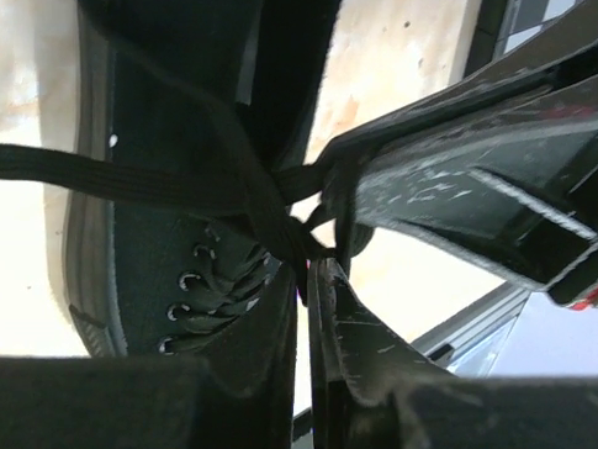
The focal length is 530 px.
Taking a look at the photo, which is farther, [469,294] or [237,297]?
[469,294]

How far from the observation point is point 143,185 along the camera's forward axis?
16.5 centimetres

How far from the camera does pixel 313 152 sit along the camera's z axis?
0.919 feet

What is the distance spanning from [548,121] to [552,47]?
2.7 cm

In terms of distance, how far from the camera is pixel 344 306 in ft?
0.37

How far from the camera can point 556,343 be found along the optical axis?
76.9 cm

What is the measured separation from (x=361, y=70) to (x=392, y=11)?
3.3cm

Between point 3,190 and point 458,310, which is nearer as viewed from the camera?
point 3,190

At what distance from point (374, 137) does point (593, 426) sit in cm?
10.6

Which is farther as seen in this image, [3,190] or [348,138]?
[3,190]

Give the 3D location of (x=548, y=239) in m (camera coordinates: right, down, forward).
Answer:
(0.076, 0.005, 0.160)

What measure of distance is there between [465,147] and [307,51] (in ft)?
0.20

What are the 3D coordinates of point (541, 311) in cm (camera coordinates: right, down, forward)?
(35.6, 12.7, 77.7)

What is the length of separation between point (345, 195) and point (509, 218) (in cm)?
5.7

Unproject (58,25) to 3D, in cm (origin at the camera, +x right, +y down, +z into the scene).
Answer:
(-7.5, -6.2, 16.4)

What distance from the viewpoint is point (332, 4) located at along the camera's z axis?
0.480 feet

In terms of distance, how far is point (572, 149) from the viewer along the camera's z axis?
141 mm

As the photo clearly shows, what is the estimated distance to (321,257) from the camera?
0.14 metres

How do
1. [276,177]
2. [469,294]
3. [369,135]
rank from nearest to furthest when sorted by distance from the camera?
1. [369,135]
2. [276,177]
3. [469,294]

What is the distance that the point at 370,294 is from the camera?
120mm

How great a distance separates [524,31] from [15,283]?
304 millimetres

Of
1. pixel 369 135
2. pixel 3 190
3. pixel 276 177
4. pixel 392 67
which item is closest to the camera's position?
pixel 369 135

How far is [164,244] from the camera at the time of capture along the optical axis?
197 millimetres
